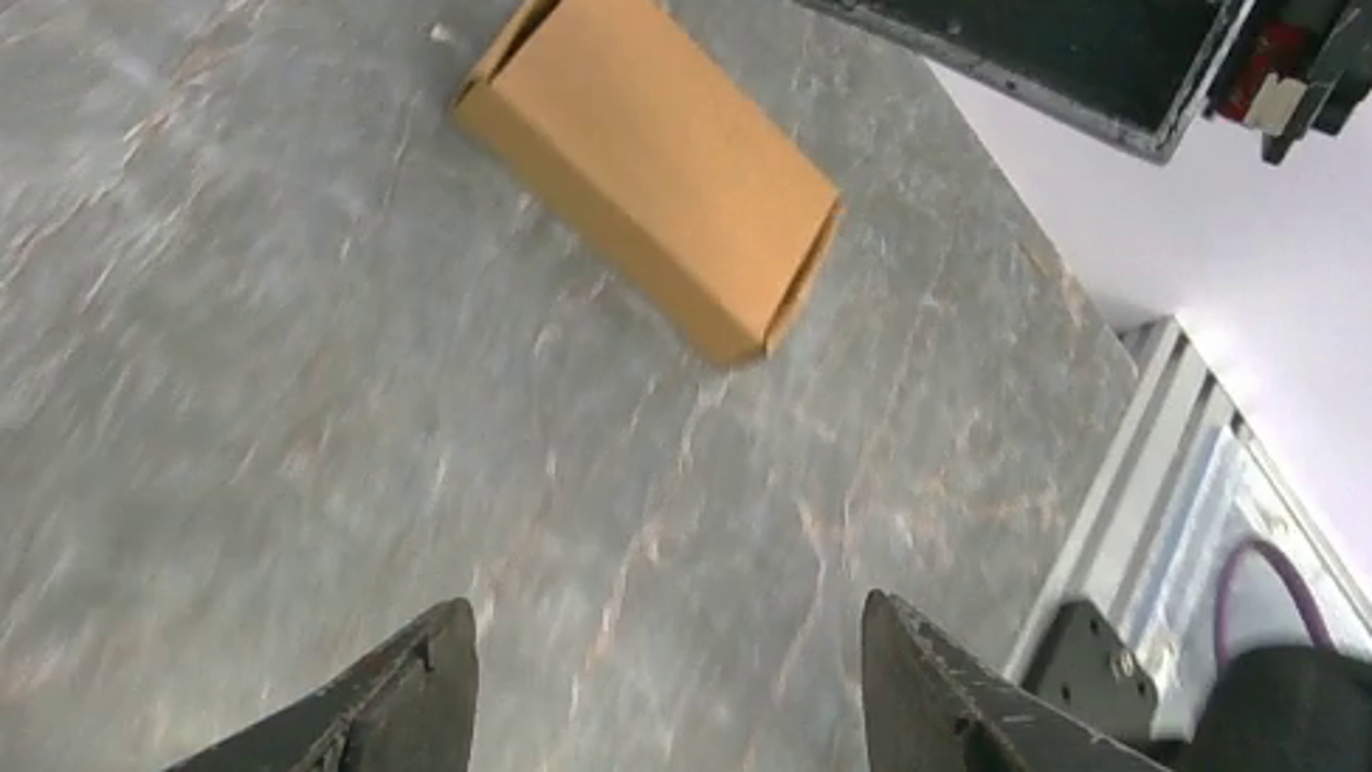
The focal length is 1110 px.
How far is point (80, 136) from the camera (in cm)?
29.1
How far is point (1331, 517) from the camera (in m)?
0.647
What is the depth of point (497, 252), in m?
0.361
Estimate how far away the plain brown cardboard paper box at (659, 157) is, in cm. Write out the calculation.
Physical size ≈ 13.8 cm
Edge pixels: (511, 17), (803, 294)
Size in pixels = √((803 − 511)² + (294 − 17)²) = 402 px
Depth = focal length × physical size / size in pixels = 1110 × 13.8 / 402 = 38.1 cm
